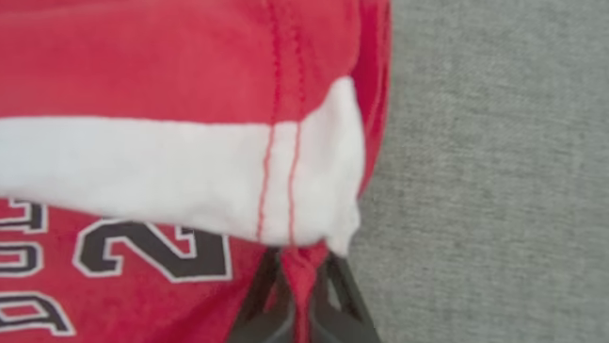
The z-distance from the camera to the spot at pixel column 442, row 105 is 119 millimetres.
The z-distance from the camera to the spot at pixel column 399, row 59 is 122 millimetres.
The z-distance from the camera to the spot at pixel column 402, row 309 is 103 millimetres.
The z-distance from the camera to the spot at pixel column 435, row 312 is 103 millimetres.
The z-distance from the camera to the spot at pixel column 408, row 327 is 102 millimetres.
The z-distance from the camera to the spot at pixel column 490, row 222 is 110 millimetres.
